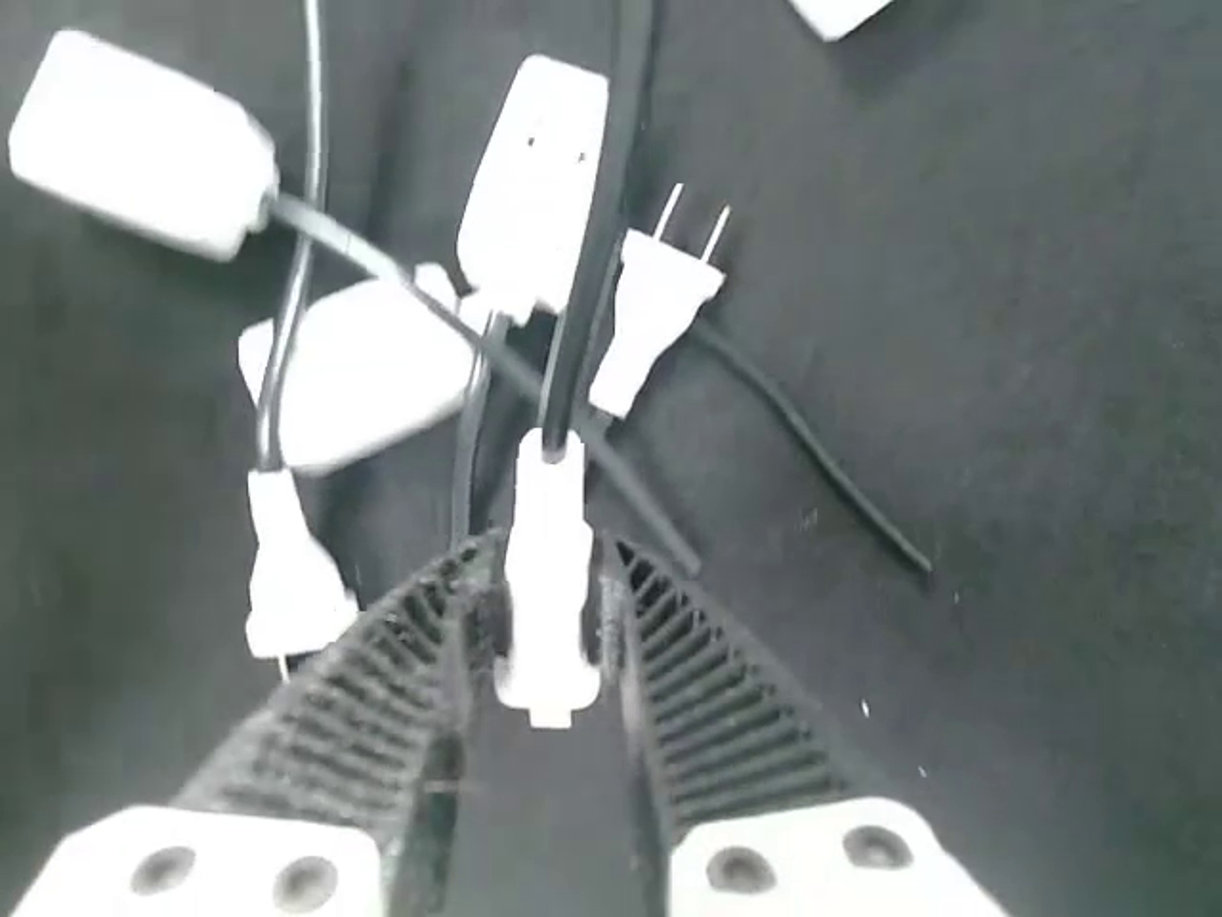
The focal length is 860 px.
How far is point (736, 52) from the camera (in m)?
0.207
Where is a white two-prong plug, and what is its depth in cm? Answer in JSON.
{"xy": [653, 308], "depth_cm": 19.0}
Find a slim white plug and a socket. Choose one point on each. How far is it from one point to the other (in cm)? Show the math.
Slim white plug: pixel (548, 652), depth ≈ 12.9 cm
Socket: pixel (537, 157), depth ≈ 18.6 cm
Difference across the image ≈ 9.4 cm
Depth difference = 18.6 − 12.9 = 5.7 cm
Total distance = √(difference across the image² + depth difference²) = √(9.4² + 5.7²) = 11.0 cm
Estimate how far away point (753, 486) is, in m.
0.207
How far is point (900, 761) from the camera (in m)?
0.209
